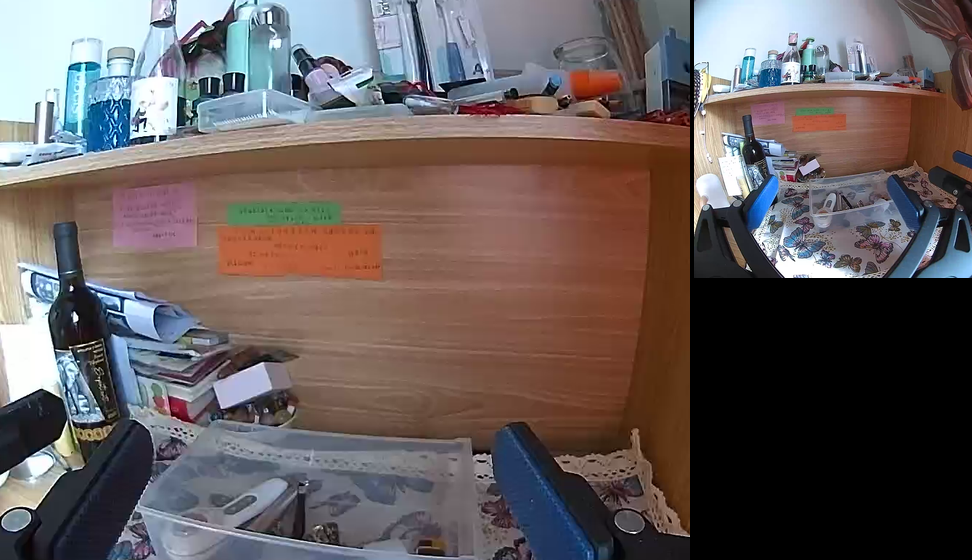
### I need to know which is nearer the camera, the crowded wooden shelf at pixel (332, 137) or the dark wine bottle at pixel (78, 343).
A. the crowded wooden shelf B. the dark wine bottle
A. the crowded wooden shelf

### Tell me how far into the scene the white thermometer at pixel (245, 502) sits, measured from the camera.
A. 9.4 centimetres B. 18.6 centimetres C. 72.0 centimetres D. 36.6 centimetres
D. 36.6 centimetres

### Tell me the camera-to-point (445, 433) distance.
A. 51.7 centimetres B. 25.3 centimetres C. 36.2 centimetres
A. 51.7 centimetres

